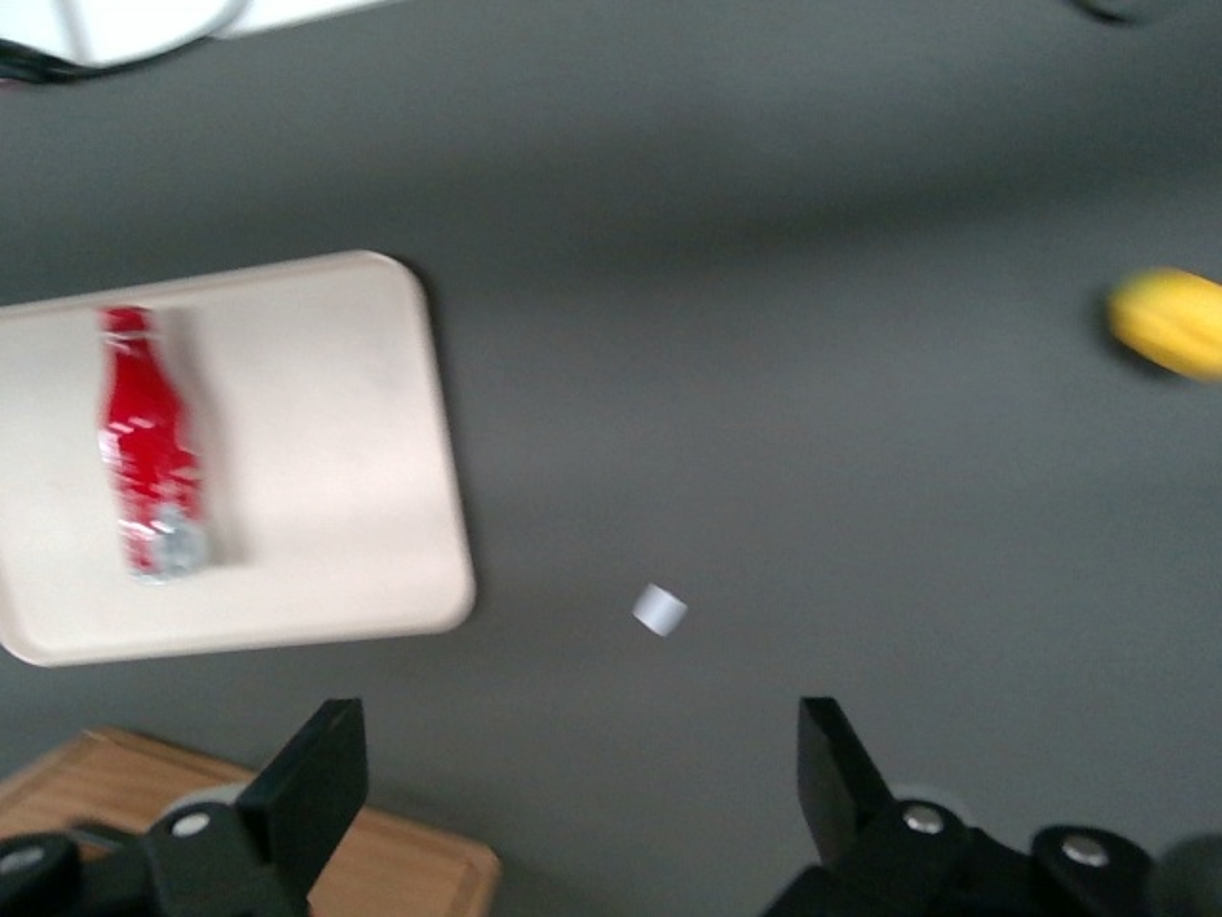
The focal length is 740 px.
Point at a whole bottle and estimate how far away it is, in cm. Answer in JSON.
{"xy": [146, 440], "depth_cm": 49.9}
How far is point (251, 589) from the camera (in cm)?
54.3
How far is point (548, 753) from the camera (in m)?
0.55
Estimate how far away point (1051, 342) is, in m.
0.48
